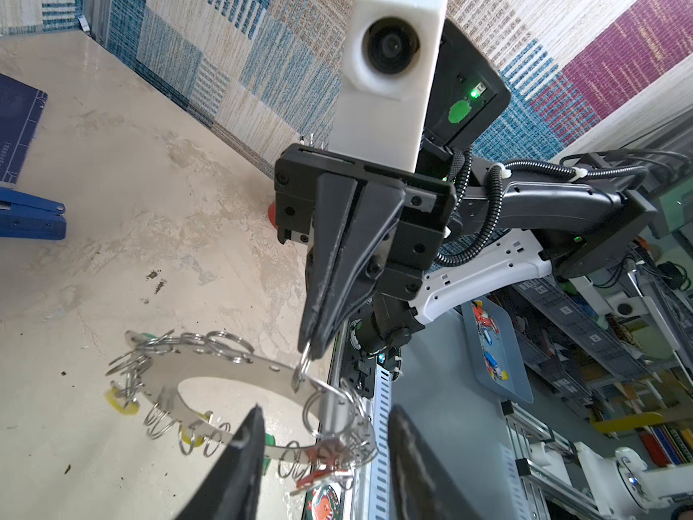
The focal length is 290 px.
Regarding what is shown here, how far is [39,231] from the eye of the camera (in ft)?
1.045

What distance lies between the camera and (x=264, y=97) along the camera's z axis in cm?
63.0

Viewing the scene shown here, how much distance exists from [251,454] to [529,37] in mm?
682

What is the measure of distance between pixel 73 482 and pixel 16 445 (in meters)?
0.058

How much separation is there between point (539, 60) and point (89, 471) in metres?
0.821

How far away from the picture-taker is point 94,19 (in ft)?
1.823

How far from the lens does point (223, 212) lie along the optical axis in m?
0.529

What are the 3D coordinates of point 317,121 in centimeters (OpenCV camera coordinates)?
(-6.9, -29.3, 64.7)

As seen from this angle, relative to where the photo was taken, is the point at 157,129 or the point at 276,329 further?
the point at 157,129

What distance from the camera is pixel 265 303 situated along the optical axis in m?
0.487

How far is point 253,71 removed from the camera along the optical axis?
59.9 centimetres

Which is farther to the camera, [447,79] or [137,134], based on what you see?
[137,134]

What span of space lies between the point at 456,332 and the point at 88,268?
82.3 cm

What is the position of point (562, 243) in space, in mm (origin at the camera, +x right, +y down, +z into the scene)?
(272, -21, 390)

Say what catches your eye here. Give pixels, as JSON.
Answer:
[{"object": "hanging keyring", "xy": [214, 374]}, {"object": "split ring", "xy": [301, 371]}]

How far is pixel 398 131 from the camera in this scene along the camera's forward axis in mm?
146

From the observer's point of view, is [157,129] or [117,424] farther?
[157,129]

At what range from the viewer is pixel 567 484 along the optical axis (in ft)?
2.458
